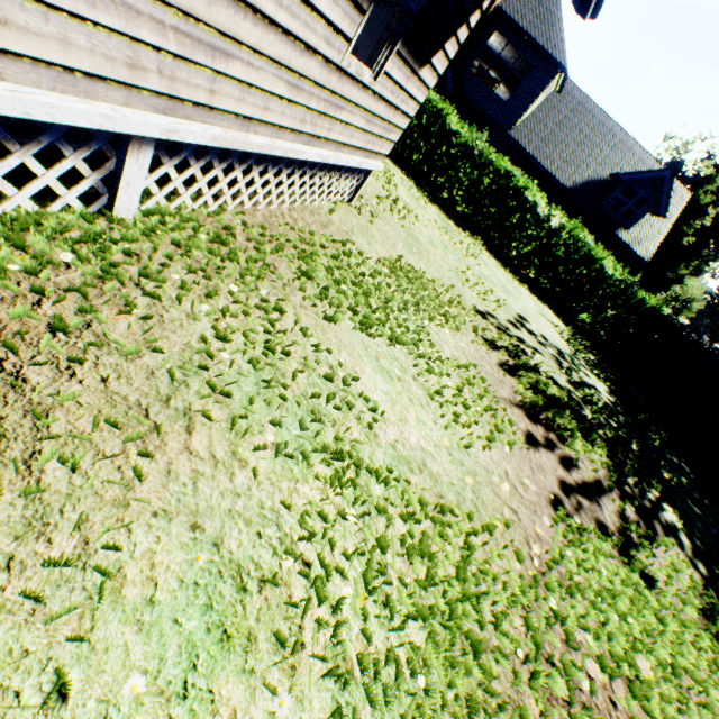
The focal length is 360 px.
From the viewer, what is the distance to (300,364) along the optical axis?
9.92 ft

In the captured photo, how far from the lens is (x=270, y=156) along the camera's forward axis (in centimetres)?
408

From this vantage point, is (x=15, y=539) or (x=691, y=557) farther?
(x=691, y=557)

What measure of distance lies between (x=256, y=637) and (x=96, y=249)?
8.69 ft

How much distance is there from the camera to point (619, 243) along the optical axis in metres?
19.9

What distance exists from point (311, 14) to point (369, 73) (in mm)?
1576

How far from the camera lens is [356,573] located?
7.23 ft

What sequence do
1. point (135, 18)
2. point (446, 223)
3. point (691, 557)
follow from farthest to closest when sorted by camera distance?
1. point (446, 223)
2. point (691, 557)
3. point (135, 18)

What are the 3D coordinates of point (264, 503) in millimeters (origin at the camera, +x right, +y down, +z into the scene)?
(-567, 863, 2148)

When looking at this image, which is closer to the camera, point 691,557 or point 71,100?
point 71,100

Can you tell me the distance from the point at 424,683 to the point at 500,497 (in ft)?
6.33

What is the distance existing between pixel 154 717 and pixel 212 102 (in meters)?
3.70

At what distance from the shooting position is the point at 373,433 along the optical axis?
3064mm

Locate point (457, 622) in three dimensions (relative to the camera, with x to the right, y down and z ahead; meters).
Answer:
(0.64, 1.71, 2.33)

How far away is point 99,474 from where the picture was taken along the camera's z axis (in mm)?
1752

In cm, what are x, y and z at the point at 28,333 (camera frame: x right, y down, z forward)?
(-178, -14, 193)

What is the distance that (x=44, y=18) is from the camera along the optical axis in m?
1.72

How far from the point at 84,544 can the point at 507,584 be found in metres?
2.83

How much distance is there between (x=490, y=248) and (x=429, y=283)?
742cm

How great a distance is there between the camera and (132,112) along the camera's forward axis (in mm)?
2334

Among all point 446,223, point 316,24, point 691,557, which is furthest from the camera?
point 446,223

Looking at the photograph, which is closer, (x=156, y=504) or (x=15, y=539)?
(x=15, y=539)

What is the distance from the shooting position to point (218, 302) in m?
2.87
